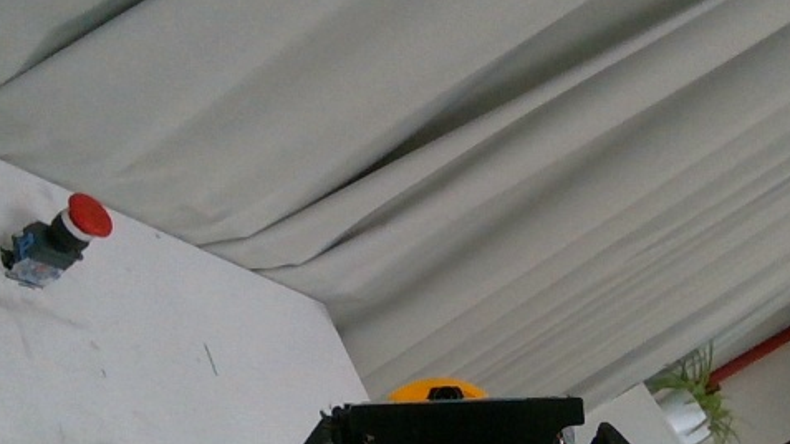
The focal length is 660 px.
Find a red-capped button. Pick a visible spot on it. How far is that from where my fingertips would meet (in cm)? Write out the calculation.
Where the fingertips would meet: at (456, 420), depth ≈ 10.2 cm
Red-capped button: at (90, 214), depth ≈ 48.8 cm
Ahead = object depth - fingertip depth = 48.8 - 10.2 = 38.6 cm
Right of the fingertips ≈ -23.8 cm
Down from the fingertips ≈ -7.1 cm
Straight-line distance = √(ahead² + right² + down²) = √(38.6² + (-23.8)² + (-7.1)²) = 45.9 cm
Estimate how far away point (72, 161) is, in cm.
57.9
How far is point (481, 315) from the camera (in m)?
1.20
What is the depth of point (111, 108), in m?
0.53
